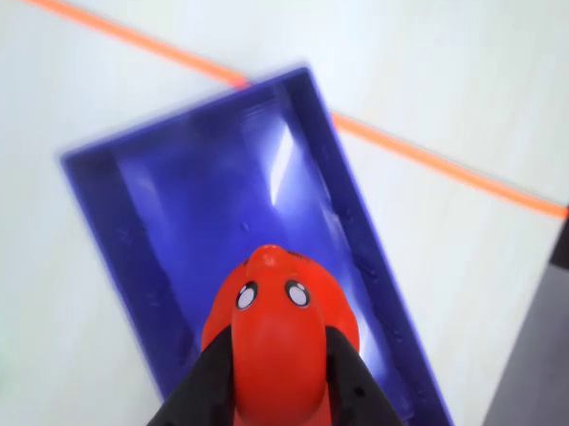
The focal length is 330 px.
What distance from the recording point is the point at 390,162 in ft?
0.80

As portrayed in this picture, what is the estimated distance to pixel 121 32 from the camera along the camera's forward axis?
21.9 centimetres

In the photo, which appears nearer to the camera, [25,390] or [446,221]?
[25,390]

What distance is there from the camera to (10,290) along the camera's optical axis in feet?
0.60

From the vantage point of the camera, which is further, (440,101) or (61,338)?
(440,101)

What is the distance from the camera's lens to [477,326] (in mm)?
232

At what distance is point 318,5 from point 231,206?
15.3cm

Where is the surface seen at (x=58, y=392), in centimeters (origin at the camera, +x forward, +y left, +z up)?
(17.8, 13.3, -10.6)

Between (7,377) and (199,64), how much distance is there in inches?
8.98

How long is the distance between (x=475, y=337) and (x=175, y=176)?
0.740 ft

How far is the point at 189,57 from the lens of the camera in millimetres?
224

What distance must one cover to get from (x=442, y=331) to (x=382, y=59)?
191 mm

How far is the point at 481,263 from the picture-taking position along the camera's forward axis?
0.24 meters

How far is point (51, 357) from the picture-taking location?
0.594 feet

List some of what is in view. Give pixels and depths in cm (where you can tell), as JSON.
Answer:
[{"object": "box", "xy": [108, 210]}, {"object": "red duck", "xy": [280, 354]}, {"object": "pale table", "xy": [471, 71], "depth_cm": 26.2}]

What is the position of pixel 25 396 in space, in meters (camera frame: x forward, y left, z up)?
(0.175, 0.152, -0.108)

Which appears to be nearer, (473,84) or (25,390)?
(25,390)

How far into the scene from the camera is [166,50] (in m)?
0.22
